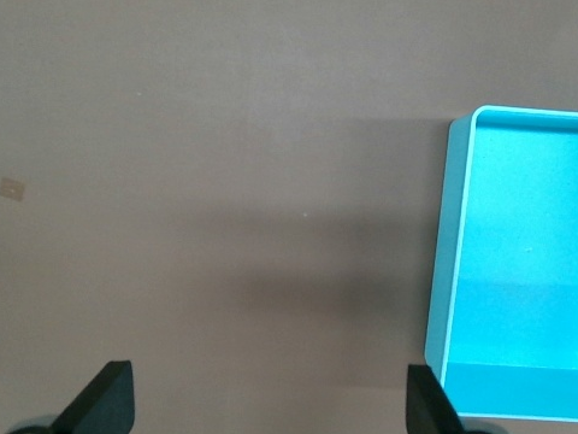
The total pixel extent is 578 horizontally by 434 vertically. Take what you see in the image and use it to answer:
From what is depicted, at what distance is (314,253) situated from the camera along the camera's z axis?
562mm

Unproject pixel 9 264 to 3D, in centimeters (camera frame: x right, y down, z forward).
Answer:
(-34.4, 5.8, 58.2)

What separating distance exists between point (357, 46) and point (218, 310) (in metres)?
0.353

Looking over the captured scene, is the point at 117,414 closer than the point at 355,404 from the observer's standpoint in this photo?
Yes

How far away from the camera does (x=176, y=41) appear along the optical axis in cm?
52.6

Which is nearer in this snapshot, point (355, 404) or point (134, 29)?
point (134, 29)

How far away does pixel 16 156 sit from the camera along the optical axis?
0.557 meters

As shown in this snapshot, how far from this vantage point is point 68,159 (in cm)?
55.6

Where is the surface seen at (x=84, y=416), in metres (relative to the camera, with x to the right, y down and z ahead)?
(-0.052, 0.051, 0.120)

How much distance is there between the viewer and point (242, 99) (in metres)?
0.534

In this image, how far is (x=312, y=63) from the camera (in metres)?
0.524

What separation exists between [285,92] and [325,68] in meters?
0.053

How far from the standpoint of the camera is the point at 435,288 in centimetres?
54.2

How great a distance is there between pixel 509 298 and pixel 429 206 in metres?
0.153

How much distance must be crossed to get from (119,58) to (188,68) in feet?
0.260

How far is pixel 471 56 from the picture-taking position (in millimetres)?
514
